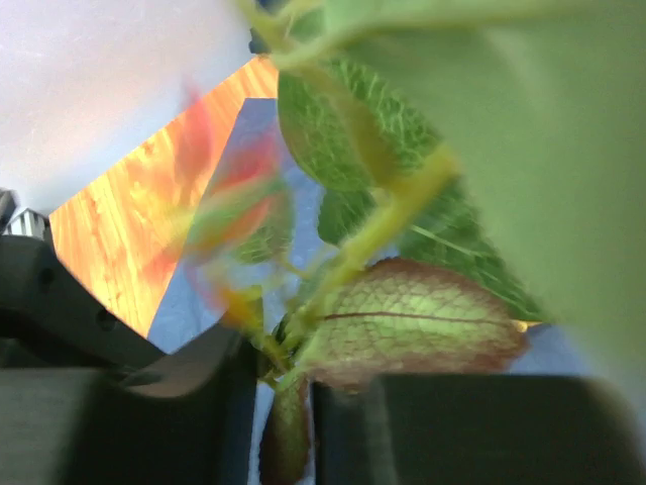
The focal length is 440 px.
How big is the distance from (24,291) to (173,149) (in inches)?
21.94

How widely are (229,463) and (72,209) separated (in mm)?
714

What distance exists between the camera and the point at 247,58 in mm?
670

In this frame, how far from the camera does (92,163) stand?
68.0cm

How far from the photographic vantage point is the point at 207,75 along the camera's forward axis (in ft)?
2.180

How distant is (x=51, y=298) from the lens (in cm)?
12.5

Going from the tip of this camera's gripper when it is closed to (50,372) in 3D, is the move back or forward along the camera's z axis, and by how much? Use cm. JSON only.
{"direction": "back", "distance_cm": 11.5}

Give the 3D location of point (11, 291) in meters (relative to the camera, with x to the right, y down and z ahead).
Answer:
(-0.085, 0.013, 0.114)

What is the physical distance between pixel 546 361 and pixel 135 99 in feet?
2.055

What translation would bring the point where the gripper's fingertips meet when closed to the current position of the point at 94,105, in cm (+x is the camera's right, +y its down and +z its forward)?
(-32.2, -21.9, 46.7)

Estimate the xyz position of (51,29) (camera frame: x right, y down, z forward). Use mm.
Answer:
(-336, -263, 516)

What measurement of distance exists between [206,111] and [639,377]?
1.933 feet

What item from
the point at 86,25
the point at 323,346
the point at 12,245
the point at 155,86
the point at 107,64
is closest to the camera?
the point at 323,346

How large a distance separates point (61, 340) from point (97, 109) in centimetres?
60.0

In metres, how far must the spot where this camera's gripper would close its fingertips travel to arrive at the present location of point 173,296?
0.428

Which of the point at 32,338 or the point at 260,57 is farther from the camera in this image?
the point at 260,57

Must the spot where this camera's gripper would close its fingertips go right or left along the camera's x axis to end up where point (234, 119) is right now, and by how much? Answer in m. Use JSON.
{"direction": "left", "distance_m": 0.113}

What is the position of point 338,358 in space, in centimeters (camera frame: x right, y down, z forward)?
(0.3, 2.3, 8.6)

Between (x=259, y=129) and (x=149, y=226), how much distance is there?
0.667 ft

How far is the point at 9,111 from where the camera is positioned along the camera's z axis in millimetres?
565

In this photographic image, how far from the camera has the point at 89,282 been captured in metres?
0.597

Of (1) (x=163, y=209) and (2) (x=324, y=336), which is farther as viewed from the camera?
(1) (x=163, y=209)

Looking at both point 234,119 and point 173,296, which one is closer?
point 173,296

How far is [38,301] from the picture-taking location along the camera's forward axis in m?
0.120

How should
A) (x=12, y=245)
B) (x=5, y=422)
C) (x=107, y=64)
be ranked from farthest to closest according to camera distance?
(x=107, y=64), (x=12, y=245), (x=5, y=422)

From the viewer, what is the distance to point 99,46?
1.832ft

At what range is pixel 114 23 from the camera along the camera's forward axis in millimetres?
546
